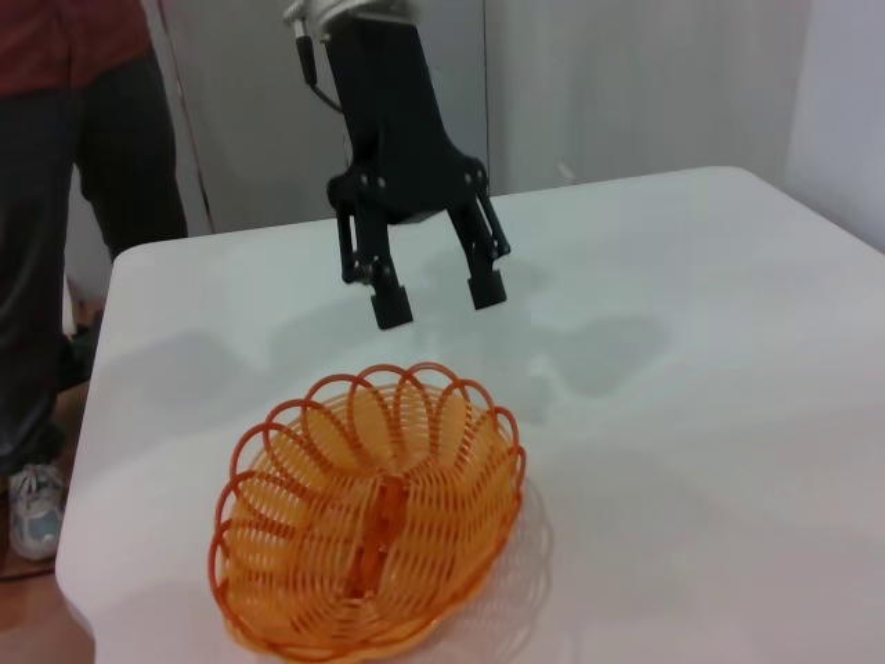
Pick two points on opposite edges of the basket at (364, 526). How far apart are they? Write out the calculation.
Physical size ≈ 15.4 cm
Edges: (216, 512), (517, 512)
Apparent size = 517 − 216 = 301 px
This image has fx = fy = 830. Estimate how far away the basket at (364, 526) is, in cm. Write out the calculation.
Distance from the camera = focal length × physical size / apparent size = 830 × 15.4 / 301 = 42.5 cm
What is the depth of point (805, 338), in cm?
57.4
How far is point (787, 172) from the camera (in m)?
0.835
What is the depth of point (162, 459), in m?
0.498
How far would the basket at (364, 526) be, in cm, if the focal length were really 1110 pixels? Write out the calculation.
Distance from the camera = focal length × physical size / apparent size = 1110 × 15.4 / 301 = 56.8 cm
